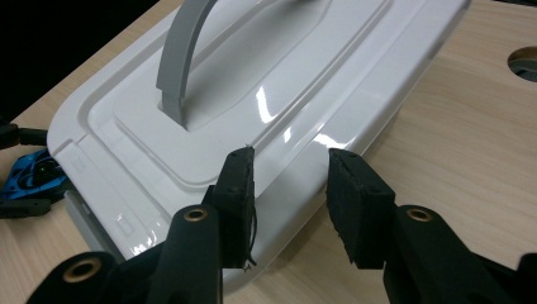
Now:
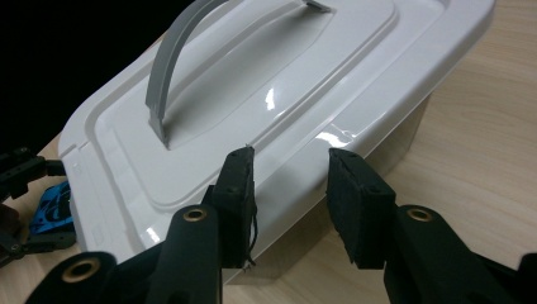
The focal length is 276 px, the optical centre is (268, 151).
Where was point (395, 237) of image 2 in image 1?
on the gripper
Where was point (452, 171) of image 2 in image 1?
[427, 155]
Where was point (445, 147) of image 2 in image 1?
[421, 134]
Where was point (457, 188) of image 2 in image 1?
[430, 170]
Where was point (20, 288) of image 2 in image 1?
out of view
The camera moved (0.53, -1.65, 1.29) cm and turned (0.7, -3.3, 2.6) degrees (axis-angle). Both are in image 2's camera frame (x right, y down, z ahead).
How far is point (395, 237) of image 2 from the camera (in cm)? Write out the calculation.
Match in image 1: it moves with the camera, so can't triangulate
Estimated depth ≈ 6.8 cm
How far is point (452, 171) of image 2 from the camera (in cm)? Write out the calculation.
Match in image 1: (427, 155)
Lens distortion: small
With the camera's turn undone = (427, 155) rotated by (-0.7, 3.3, -2.6) degrees = (449, 151)
Disparity in y = 151 − 171 = -20 px
Pixels from centre = 151 − 151 = 0 px
Depth = (focal length × move down − pixels from centre × move ahead) ÷ disparity = (276 × (-1.65) − 0 × 1.29) ÷ (-20) = (-455.4 − 0) ÷ (-20) = -455.4 ÷ (-20) = 22.8 cm
